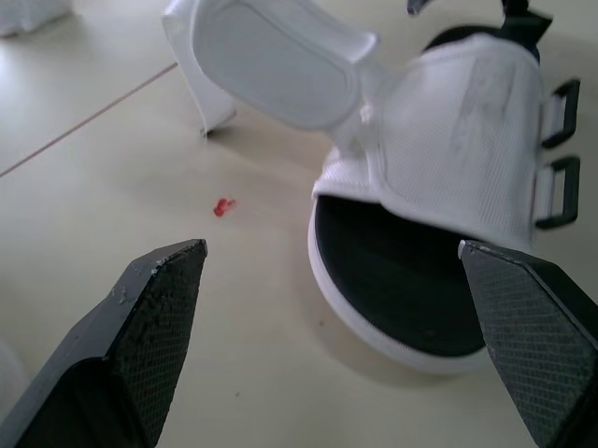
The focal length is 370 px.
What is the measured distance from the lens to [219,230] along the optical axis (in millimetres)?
191

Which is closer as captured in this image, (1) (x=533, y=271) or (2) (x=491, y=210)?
(1) (x=533, y=271)

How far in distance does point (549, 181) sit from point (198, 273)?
0.494 ft

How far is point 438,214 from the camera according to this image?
0.137 metres

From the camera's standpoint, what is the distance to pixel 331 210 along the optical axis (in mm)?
167

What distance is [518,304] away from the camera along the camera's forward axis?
0.075 metres

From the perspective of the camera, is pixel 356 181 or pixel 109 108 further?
pixel 109 108

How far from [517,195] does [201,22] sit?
13.6 cm

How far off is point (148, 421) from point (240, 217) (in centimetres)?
13.8

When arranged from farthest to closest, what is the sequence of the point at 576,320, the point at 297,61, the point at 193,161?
the point at 193,161 > the point at 297,61 > the point at 576,320

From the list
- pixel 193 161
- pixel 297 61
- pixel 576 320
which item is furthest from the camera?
pixel 193 161

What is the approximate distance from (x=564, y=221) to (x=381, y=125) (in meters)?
0.082

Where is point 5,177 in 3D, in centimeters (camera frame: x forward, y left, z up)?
(22.3, 18.2, 3.0)

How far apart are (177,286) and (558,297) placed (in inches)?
2.89

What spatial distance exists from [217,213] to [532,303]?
15.7cm

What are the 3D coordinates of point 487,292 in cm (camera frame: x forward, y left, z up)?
(8.8, -4.5, -1.6)

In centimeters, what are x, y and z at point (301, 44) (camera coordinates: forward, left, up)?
(13.9, -0.1, 6.9)

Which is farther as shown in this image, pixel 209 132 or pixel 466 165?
pixel 209 132

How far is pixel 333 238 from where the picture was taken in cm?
15.9

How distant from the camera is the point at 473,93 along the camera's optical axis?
166 millimetres

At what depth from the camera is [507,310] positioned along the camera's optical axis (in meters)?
0.078

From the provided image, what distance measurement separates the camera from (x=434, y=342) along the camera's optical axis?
13.2 cm

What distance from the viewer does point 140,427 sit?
0.205 feet
